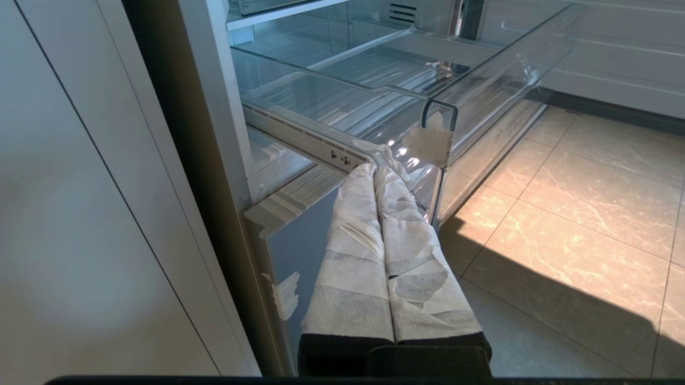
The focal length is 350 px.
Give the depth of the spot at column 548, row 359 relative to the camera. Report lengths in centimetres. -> About 108.5 cm.
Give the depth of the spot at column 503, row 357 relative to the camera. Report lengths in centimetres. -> About 109.1 cm.
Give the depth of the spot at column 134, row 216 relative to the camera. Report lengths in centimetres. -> About 36.3 cm.
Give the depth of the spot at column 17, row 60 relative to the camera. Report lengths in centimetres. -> About 24.6 cm.
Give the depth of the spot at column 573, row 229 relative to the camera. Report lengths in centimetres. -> About 149.7 cm.
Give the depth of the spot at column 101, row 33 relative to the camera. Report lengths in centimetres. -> About 27.6 cm.
